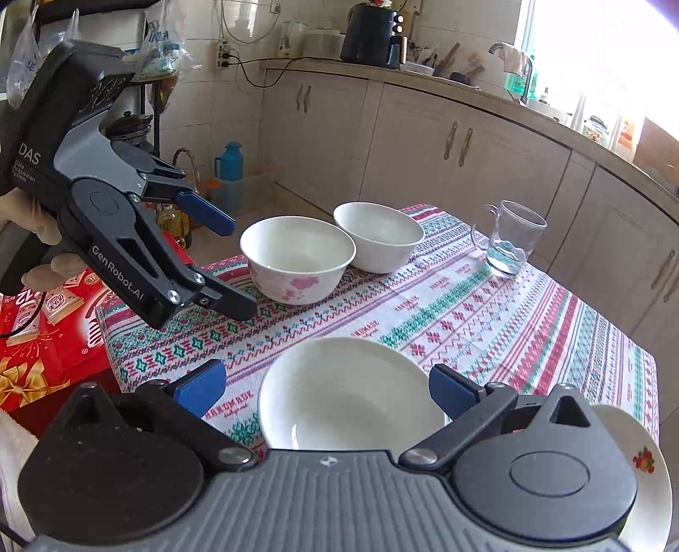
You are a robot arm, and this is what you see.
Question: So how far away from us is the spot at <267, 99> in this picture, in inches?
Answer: 60.1

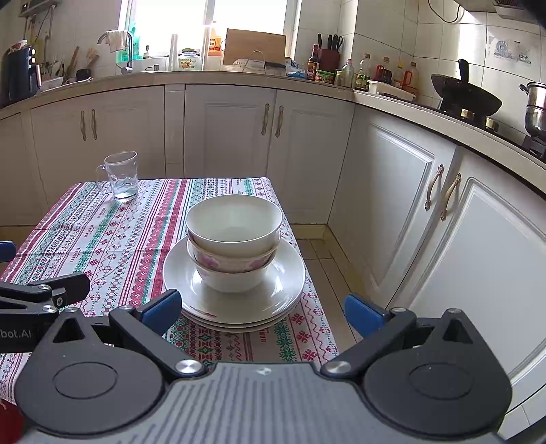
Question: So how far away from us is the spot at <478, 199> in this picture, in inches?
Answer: 18.0

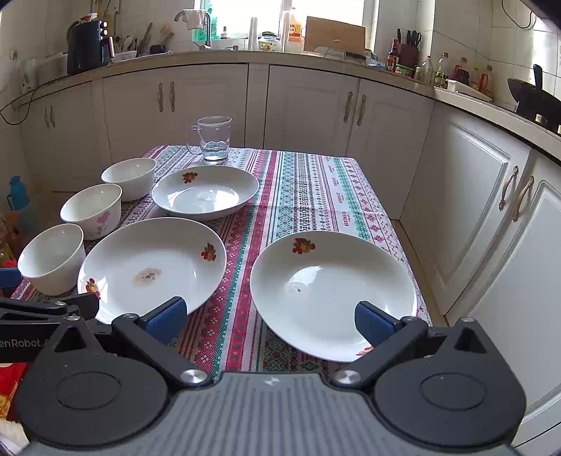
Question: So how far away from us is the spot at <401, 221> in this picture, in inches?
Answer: 50.5

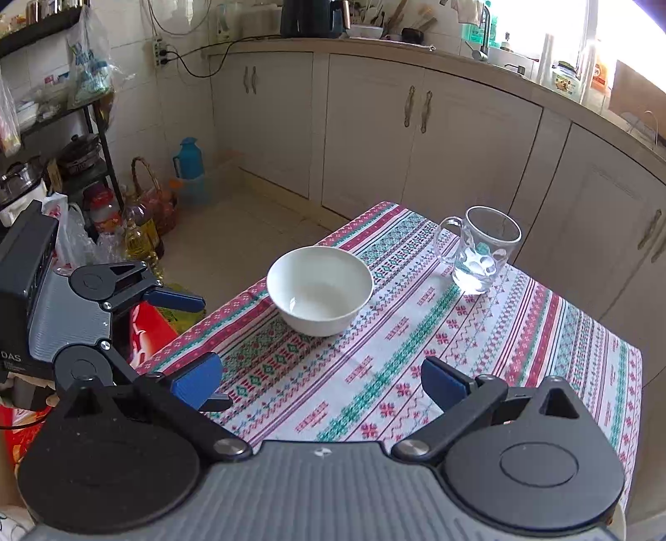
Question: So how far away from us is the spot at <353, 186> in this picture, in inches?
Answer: 46.3

